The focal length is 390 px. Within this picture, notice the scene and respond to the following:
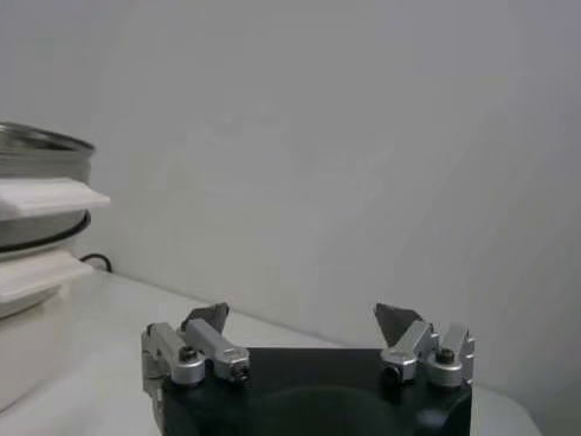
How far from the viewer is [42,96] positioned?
2.076 ft

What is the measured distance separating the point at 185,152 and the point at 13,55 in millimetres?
354

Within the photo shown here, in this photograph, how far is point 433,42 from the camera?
19.09 inches

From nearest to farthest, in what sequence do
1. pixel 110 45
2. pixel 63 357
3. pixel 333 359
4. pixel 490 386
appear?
pixel 333 359 → pixel 63 357 → pixel 490 386 → pixel 110 45

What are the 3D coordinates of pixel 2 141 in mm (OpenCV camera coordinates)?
(-326, -86, 430)

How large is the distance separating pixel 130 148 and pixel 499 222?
21.32 inches

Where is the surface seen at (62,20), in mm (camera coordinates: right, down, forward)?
(-364, -314, 608)

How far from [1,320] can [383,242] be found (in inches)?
16.77

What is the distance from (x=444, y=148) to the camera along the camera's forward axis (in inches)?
19.57

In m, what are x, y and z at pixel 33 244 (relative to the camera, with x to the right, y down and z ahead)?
(-0.195, 0.020, 0.288)

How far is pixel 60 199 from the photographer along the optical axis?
267 millimetres

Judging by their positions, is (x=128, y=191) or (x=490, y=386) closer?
(x=490, y=386)

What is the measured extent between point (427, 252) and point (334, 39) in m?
0.309

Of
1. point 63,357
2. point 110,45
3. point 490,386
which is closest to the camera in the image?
point 63,357

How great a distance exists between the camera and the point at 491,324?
51.5 cm

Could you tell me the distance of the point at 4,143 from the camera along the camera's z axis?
429 mm

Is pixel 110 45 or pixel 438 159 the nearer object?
pixel 438 159

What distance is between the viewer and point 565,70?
1.497ft

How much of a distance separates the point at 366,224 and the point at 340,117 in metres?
0.148

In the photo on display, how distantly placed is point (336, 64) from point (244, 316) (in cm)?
38.2

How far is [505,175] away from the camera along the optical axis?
486 millimetres

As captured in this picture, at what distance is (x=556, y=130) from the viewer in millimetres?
466

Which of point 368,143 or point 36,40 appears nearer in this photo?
point 368,143
